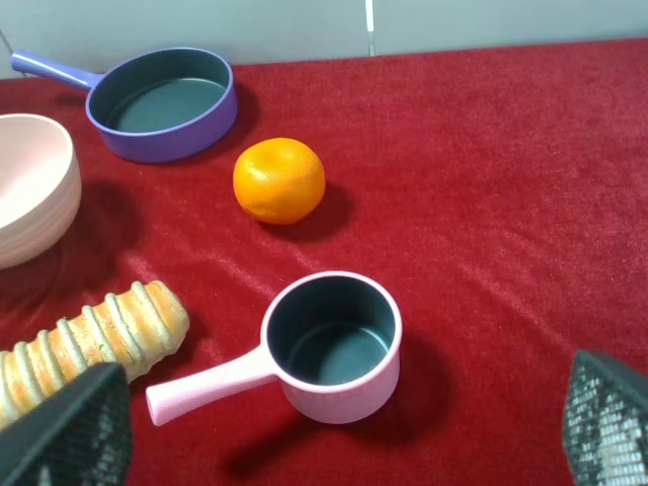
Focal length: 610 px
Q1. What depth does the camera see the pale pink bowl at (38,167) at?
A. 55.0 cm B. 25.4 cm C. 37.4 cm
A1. A. 55.0 cm

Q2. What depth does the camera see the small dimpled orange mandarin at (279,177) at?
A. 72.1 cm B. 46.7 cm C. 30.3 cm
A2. B. 46.7 cm

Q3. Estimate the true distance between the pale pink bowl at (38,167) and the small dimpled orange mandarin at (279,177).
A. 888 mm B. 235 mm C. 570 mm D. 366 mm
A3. B. 235 mm

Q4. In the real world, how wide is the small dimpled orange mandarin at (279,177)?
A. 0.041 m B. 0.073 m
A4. B. 0.073 m

